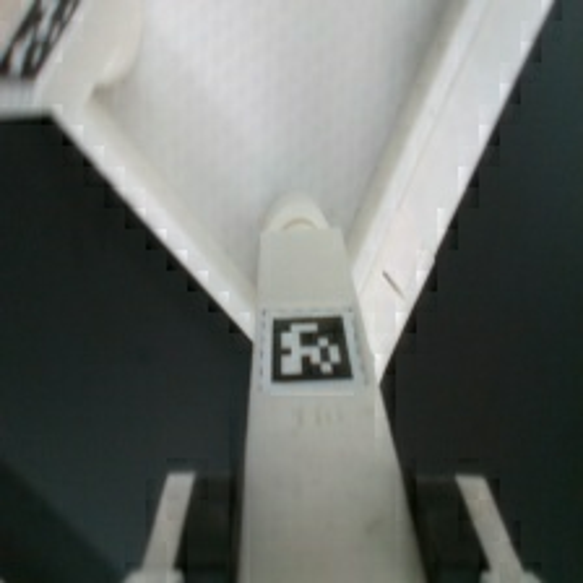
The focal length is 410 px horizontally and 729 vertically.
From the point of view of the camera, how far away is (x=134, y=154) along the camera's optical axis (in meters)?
0.176

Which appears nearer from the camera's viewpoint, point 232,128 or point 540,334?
point 232,128

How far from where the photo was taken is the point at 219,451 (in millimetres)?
211

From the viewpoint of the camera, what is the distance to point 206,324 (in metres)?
0.202

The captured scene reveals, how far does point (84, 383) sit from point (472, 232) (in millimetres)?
196

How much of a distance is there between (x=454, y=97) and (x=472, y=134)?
0.038 ft

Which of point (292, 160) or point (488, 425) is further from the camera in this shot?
point (488, 425)

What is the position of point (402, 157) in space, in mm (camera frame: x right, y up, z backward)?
(44, 30, -169)

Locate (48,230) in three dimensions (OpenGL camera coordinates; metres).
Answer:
(-0.114, 0.015, -0.190)

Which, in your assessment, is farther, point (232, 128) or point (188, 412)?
point (188, 412)

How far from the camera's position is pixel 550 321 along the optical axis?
21.6cm

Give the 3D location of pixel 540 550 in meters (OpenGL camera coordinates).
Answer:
(0.139, -0.085, -0.235)

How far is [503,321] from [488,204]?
3.7cm

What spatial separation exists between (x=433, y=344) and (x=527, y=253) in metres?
0.053

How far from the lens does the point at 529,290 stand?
0.212m

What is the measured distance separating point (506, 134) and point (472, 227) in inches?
1.15

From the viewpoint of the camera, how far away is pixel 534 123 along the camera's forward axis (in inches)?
7.88

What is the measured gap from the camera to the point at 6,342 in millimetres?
196

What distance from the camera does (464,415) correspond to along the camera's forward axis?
219 millimetres

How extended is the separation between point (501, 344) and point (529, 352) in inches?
0.65

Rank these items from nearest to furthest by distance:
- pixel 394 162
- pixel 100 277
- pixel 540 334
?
pixel 394 162
pixel 100 277
pixel 540 334

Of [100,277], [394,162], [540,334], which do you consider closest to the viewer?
[394,162]

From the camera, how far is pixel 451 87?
167 mm
